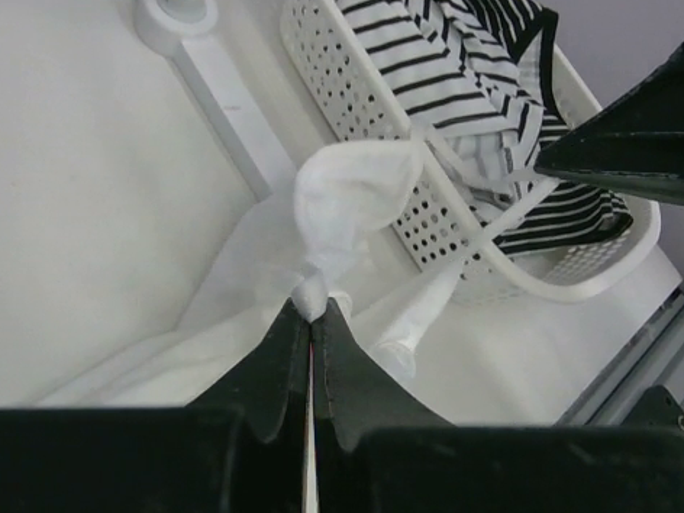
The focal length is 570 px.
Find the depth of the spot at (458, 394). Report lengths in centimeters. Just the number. 40.7
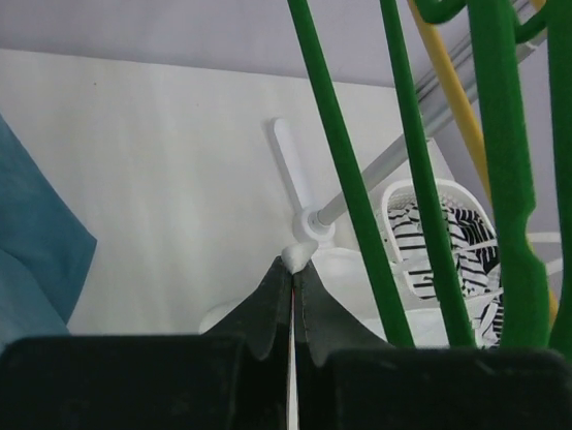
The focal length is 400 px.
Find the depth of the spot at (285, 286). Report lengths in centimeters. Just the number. 11.0
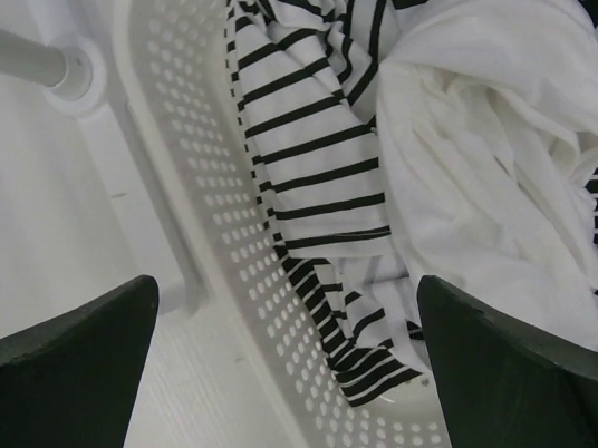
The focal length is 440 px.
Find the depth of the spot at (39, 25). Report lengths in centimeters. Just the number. 30.7
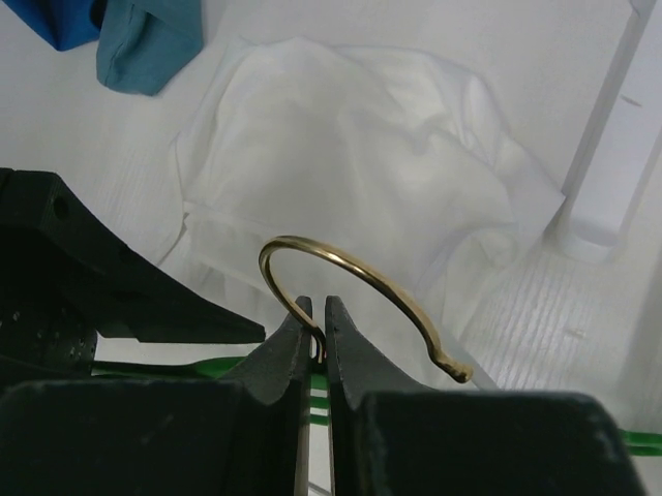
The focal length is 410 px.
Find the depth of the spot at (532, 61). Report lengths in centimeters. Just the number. 26.9
